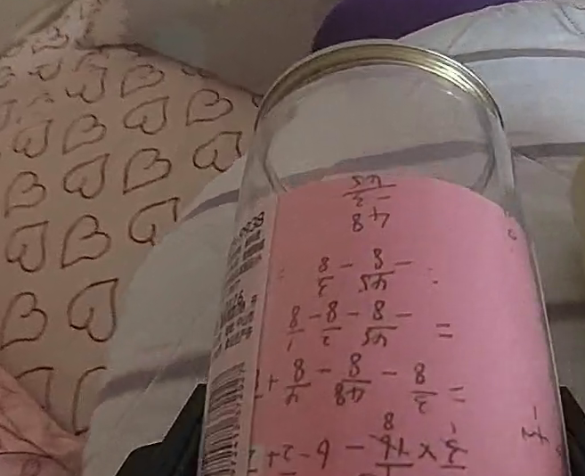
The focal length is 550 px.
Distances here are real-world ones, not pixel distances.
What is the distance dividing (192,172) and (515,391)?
0.769m

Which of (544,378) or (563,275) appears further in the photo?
(563,275)

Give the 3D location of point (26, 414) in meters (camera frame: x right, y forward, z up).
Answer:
(-0.273, 0.487, -0.171)

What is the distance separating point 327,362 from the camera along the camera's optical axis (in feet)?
0.243

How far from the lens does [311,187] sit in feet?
0.318

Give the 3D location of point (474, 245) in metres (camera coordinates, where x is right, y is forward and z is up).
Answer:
(0.029, 0.086, -0.001)

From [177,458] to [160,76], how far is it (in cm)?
96.8

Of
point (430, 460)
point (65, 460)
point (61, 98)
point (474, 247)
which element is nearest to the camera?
point (430, 460)

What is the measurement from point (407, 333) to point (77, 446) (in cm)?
52.5

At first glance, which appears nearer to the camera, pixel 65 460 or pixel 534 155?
pixel 534 155

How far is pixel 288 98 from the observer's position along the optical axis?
12.8 centimetres

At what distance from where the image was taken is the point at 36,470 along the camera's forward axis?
0.451 metres

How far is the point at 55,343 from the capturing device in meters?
0.675

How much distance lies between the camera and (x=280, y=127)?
123 mm

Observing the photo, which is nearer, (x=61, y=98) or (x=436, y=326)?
(x=436, y=326)

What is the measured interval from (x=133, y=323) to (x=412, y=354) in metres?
0.139

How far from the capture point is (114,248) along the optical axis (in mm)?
752

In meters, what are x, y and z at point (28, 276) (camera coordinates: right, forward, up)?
(-0.392, 0.747, -0.053)

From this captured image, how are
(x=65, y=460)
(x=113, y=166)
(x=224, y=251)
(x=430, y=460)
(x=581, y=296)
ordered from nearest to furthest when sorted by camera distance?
(x=430, y=460), (x=581, y=296), (x=224, y=251), (x=65, y=460), (x=113, y=166)

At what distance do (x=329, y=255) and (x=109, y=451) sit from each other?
0.117 metres

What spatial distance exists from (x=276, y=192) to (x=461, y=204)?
0.114 ft

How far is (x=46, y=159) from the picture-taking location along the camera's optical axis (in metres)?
0.891

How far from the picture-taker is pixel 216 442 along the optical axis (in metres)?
0.079
